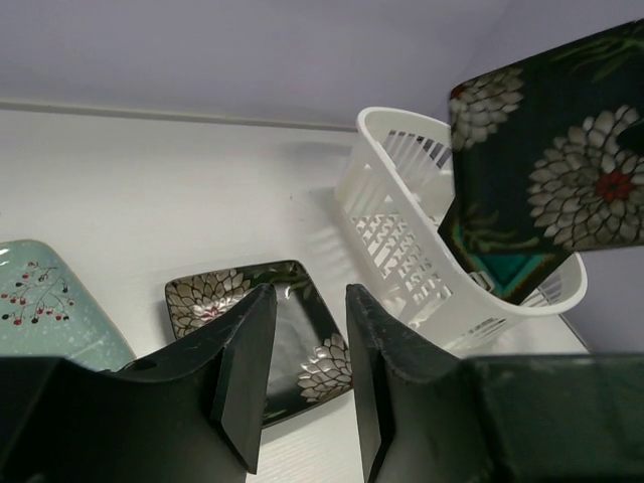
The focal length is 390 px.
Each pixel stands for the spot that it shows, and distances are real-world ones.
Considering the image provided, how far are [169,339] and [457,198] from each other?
348mm

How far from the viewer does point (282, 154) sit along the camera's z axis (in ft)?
2.39

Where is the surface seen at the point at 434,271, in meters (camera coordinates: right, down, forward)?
(0.134, 0.029, 0.481)

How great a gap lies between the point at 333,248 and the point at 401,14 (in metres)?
0.48

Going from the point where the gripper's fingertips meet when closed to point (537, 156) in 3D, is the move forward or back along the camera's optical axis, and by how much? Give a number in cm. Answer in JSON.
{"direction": "forward", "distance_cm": 22.6}

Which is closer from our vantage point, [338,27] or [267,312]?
[267,312]

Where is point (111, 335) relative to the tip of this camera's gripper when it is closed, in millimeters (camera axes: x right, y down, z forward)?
(-207, 72, 239)

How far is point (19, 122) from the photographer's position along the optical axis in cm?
53.6

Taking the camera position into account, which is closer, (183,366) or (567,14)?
(183,366)

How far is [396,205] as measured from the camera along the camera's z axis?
1.701 ft

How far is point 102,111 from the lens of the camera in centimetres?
64.0

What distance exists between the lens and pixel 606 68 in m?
0.34

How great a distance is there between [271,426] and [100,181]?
387 mm

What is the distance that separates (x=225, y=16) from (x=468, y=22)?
0.52 meters

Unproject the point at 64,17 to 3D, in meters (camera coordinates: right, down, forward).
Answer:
(-0.354, -0.313, 0.531)

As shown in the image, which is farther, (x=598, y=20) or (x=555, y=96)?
(x=598, y=20)

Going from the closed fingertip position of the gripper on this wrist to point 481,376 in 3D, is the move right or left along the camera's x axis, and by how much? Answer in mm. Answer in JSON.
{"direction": "right", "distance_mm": 19}

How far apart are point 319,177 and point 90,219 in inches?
15.17

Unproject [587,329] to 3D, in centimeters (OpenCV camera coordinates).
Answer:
(52.3, 16.4, 77.7)

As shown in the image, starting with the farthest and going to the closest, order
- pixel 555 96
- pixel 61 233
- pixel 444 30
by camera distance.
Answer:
1. pixel 444 30
2. pixel 61 233
3. pixel 555 96

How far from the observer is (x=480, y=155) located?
0.40 metres

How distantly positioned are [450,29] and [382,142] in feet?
1.14

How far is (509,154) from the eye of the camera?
0.39 m

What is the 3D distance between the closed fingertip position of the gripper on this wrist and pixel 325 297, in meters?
0.41

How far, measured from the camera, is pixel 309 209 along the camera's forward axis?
65.7 cm

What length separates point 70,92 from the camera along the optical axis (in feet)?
2.01

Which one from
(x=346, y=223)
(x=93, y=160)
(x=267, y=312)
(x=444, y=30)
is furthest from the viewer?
(x=444, y=30)
